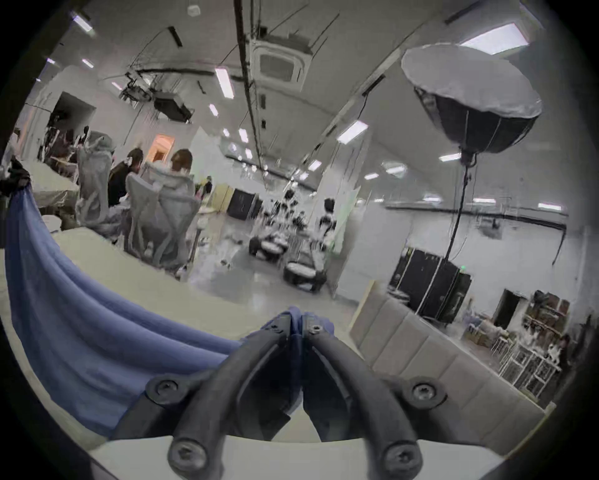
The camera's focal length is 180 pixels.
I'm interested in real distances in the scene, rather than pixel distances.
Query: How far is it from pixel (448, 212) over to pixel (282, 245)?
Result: 6.29 m
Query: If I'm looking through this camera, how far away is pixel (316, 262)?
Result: 2.94 m
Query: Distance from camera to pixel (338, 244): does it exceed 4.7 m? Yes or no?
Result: no
